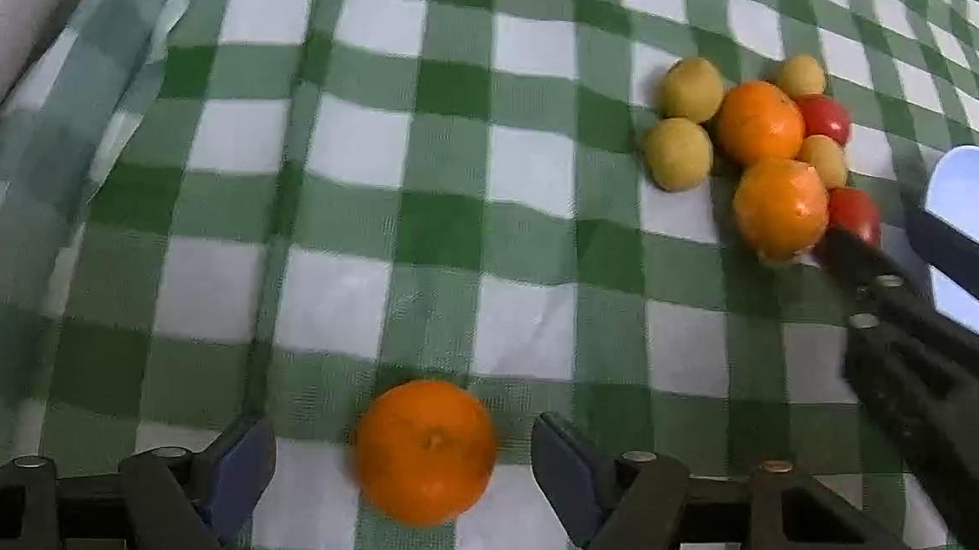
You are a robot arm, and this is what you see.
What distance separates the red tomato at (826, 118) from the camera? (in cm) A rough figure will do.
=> 22 centimeters
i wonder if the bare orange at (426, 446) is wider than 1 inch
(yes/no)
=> Yes
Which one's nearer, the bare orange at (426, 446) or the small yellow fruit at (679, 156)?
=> The bare orange
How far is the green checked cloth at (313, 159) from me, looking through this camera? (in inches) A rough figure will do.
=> 8 inches
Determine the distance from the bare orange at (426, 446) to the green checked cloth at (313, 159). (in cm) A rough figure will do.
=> 10 centimeters
